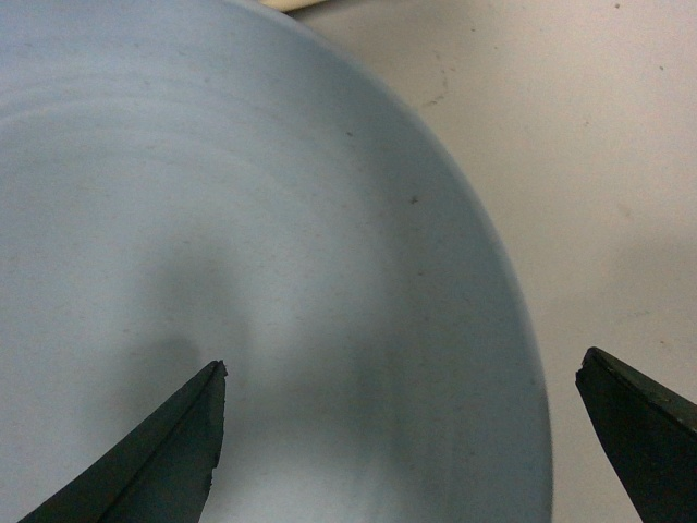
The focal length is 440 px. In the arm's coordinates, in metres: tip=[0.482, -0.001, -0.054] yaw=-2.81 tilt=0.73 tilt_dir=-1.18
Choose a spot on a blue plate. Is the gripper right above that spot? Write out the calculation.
Blue plate: at (273, 274)
Spot straight below the gripper: (383, 363)
Gap right in the image: about -0.027 m
Gap up in the image: about 0.022 m
Image right, in the arm's axes = (cos(yaw), sin(yaw)) = (cos(-2.81), sin(-2.81)) = (-0.946, -0.326)
Image up, in the arm's axes = (-sin(yaw), cos(yaw)) = (0.326, -0.946)
Move = gap right * image right + gap up * image up = -0.027 * (-0.946, -0.326) + 0.022 * (0.326, -0.946) = (0.033, -0.012) m
Goal = tip + move = (0.482, -0.001) + (0.033, -0.012) = (0.515, -0.013) m
Distance to move = sqrt(0.033^2 + (-0.012)^2) = 0.035 m
Lined up (within 0.02 m)? 0.035 >= 0.02, so no
